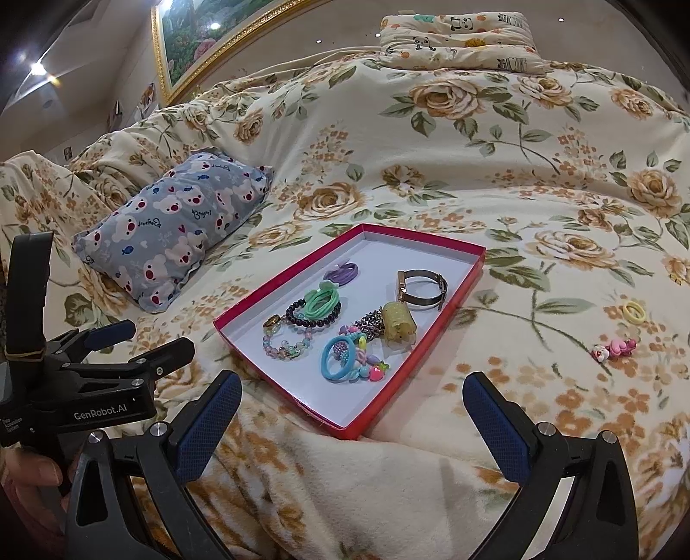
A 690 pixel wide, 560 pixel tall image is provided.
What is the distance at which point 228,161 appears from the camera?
711mm

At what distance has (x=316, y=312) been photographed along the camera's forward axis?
0.30 m

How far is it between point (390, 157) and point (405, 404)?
561mm

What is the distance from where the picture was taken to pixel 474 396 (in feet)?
0.31

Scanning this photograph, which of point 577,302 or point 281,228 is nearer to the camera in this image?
point 577,302

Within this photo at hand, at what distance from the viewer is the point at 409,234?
393mm

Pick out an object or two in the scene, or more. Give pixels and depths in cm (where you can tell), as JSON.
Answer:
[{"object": "grey bear-print pillow", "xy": [172, 228], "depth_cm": 50.8}, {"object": "red tray", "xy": [456, 293], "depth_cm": 25.3}, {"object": "yellow hair tie", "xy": [634, 312]}, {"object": "watch", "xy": [420, 286], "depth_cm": 31.7}, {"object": "pink clip", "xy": [614, 349]}, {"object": "blue ring toy", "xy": [340, 357]}]

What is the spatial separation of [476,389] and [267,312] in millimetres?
284

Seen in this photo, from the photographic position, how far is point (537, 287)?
0.27 m

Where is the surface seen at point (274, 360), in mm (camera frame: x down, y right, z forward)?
(66, -77, 259)

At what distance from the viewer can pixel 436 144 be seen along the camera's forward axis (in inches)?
20.45

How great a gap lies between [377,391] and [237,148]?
900mm

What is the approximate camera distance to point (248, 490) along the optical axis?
0.488ft

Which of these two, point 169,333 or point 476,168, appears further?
point 476,168

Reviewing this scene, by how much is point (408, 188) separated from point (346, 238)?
0.862 ft

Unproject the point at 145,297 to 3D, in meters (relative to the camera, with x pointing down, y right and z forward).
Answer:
(0.003, -0.463, 0.471)

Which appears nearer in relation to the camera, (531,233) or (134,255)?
(531,233)

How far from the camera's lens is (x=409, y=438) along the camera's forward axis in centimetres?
16.9
